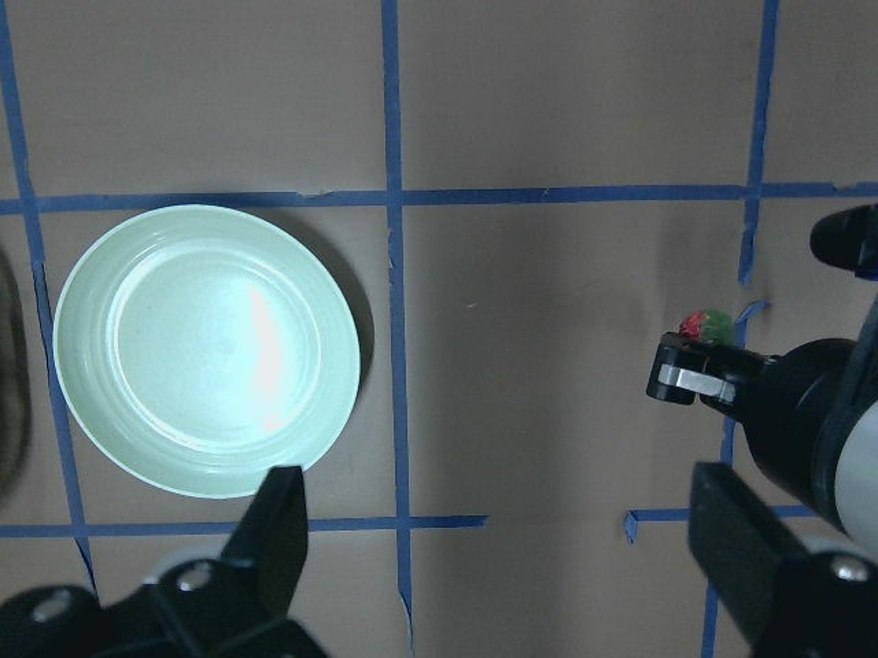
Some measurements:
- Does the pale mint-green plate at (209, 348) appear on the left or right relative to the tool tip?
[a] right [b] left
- b
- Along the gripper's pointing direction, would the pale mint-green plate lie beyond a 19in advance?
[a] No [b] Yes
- a
